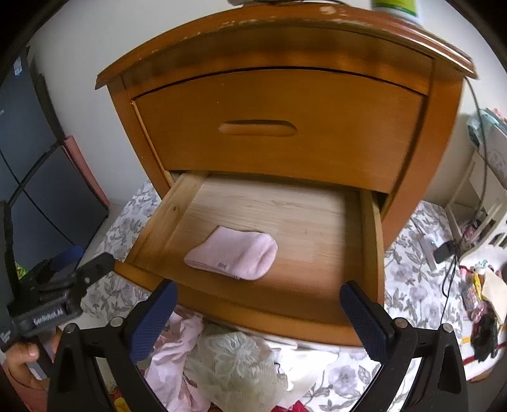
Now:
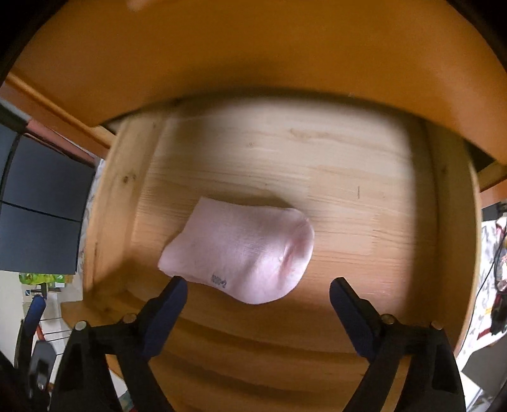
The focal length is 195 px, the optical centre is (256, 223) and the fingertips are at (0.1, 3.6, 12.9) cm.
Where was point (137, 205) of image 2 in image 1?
[175, 227]
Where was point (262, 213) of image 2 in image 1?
[251, 236]
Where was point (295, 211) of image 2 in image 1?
[268, 235]
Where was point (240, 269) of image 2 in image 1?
[236, 260]
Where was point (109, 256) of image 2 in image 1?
[151, 248]
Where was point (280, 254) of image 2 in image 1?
[258, 252]
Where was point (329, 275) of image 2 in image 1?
[286, 272]
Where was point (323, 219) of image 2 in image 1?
[284, 244]
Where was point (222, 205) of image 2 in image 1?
[229, 230]
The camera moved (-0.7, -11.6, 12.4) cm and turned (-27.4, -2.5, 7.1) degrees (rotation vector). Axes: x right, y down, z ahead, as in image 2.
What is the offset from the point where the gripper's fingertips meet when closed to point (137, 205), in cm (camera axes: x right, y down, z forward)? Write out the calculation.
Match in image 1: (175, 227)
Lens distortion: too large to triangulate
Depth ~ 19.9 cm
Right of the camera ~ -14.1 cm
Down from the camera ~ -2.1 cm
Offset = (right, down, depth) - fingertips = (-14.1, -2.1, 19.9) - (0.1, 3.6, 12.9) = (-14.2, -5.7, 7.0) cm
Between the fingers? no
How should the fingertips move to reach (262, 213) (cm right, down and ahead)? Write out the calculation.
Match in image 1: (251, 236)
Lens distortion: small
Without the rotation = (251, 236) rotated by (27.4, 2.5, -7.1) degrees = (255, 138)
Parallax in y = 138 - 213 = -75 px
Pixels from centre = 138 - 223 = -85 px
Depth = (focal length * move down - pixels from centre * move ahead) / parallax = (195 * (-11.6) - (-85) * 12.4) / (-75) = (-2262 - (-1054)) / (-75) = -1208 / (-75) = 16.1 cm
Right of the camera = (x - centre x) * depth / focal length = (262 - 256) * 16.1 / 195 = 0.5 cm
Down from the camera = (y - centre y) * depth / focal length = (213 - 223) * 16.1 / 195 = -0.8 cm
Offset = (right, down, depth) - fingertips = (0.5, -0.8, 16.1) - (0.1, 3.6, 12.9) = (0.4, -4.4, 3.2) cm
Between the fingers? no
